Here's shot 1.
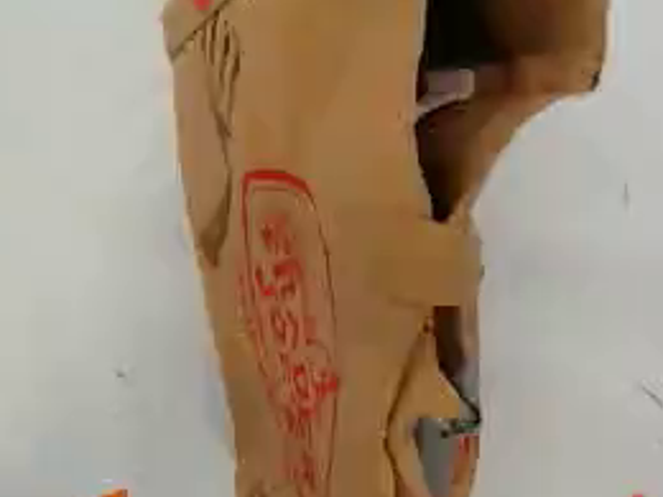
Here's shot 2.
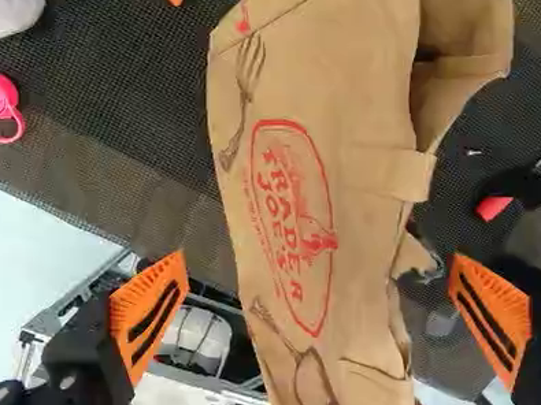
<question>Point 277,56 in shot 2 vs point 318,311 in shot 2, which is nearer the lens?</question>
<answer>Point 277,56 in shot 2.</answer>
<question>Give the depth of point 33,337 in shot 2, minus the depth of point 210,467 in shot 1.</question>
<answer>10.9 centimeters.</answer>
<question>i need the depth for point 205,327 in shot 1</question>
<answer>48.3 centimeters.</answer>
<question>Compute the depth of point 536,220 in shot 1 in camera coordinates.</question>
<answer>44.5 centimeters.</answer>
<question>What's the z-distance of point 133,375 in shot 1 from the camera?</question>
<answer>49.4 centimeters.</answer>
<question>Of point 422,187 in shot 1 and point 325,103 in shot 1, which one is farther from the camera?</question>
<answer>Point 325,103 in shot 1.</answer>
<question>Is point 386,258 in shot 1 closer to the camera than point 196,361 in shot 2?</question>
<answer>Yes.</answer>
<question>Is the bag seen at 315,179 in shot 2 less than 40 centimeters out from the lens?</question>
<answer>Yes.</answer>
